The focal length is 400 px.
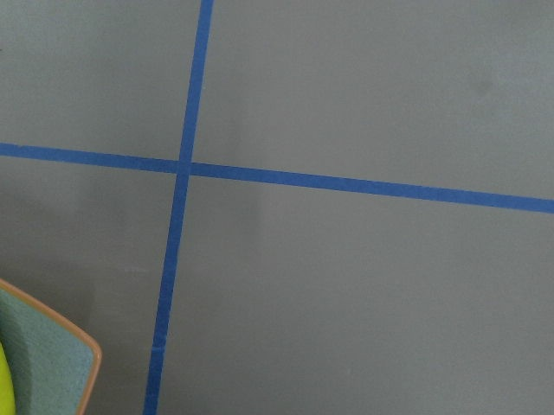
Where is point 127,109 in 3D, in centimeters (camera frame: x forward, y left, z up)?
(31.8, 11.8, 7.9)

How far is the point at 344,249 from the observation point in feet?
0.988

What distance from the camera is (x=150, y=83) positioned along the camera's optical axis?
319 millimetres

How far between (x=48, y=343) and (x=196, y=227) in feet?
0.398

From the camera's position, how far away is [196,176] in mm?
311

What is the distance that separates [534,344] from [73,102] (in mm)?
395

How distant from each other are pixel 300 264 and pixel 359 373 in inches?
3.53

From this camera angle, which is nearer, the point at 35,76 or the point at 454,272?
the point at 454,272

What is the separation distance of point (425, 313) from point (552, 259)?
0.102 metres

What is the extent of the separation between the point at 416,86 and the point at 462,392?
9.04 inches

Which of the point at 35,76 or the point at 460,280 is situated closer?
the point at 460,280

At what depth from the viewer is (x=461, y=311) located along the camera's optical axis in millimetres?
293

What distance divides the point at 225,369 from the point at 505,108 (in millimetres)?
289

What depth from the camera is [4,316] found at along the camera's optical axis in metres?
0.254

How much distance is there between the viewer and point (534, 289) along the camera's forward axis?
0.962 ft

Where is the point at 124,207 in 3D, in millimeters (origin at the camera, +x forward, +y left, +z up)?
(310, 118, 2)

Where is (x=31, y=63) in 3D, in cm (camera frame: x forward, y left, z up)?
(32.5, 19.9, 11.9)

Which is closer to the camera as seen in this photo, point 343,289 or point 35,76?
point 343,289

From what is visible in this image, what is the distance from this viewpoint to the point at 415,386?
0.289 metres

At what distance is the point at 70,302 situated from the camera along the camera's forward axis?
0.303m

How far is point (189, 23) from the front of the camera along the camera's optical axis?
0.323 metres
